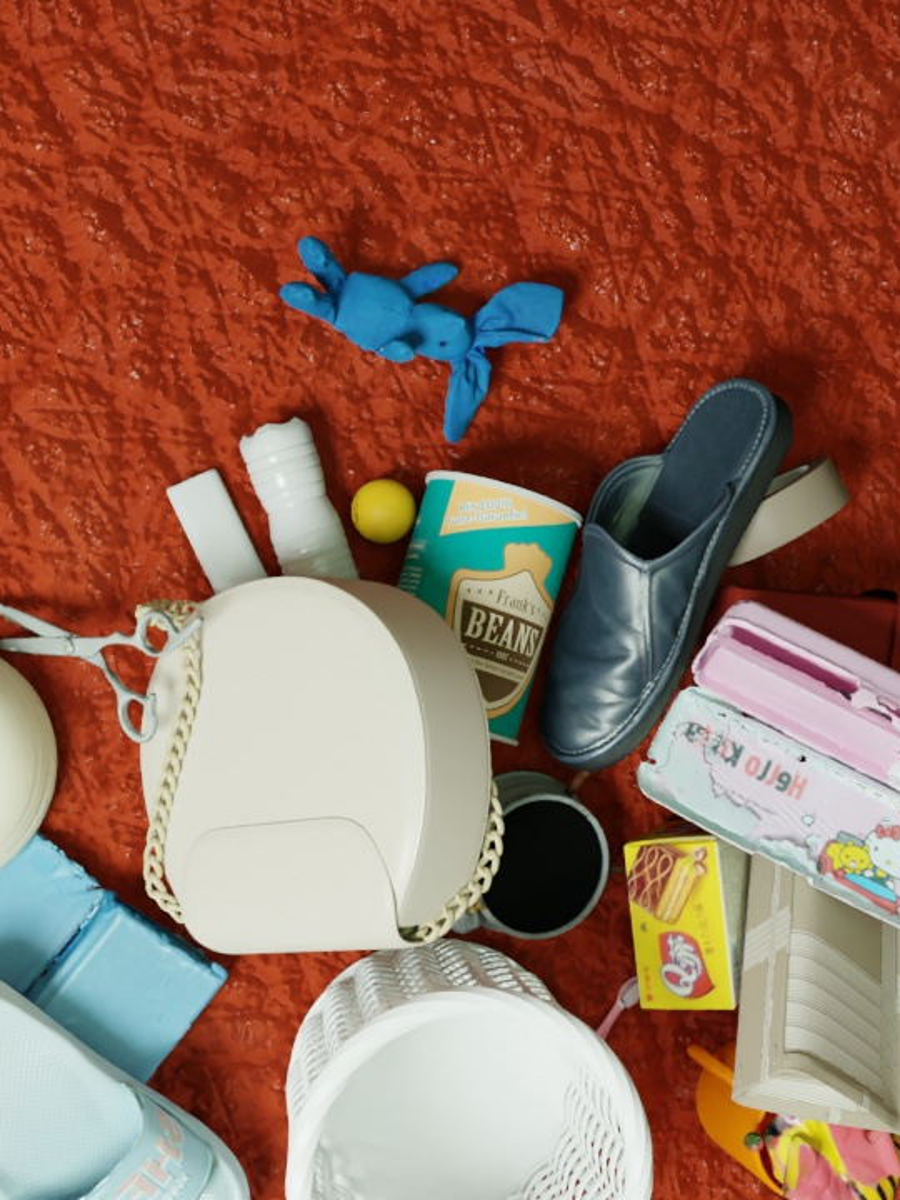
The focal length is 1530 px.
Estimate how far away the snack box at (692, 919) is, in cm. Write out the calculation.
Endpoints: (679, 830), (679, 1010)
Physical size ~ 11.3 cm
Size in pixels = 1010 - 830 = 180 px
Depth = focal length * physical size / size in pixels = 1530 * 11.3 / 180 = 96.0 cm
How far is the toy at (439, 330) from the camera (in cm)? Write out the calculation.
Endpoints: (301, 238), (486, 394)
Physical size ~ 15.0 cm
Size in pixels = sqrt((486 - 301)**2 + (394 - 238)**2) = 242 px
Depth = focal length * physical size / size in pixels = 1530 * 15.0 / 242 = 94.8 cm
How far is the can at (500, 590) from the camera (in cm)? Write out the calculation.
Endpoints: (560, 502), (491, 737)
Physical size ~ 15.0 cm
Size in pixels = sqrt((560 - 491)**2 + (737 - 502)**2) = 245 px
Depth = focal length * physical size / size in pixels = 1530 * 15.0 / 245 = 93.7 cm
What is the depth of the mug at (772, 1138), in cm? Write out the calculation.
Endpoints: (695, 1088), (892, 1198)
Physical size ~ 14.3 cm
Size in pixels = sqrt((892 - 695)**2 + (1198 - 1088)**2) = 226 px
Depth = focal length * physical size / size in pixels = 1530 * 14.3 / 226 = 96.8 cm
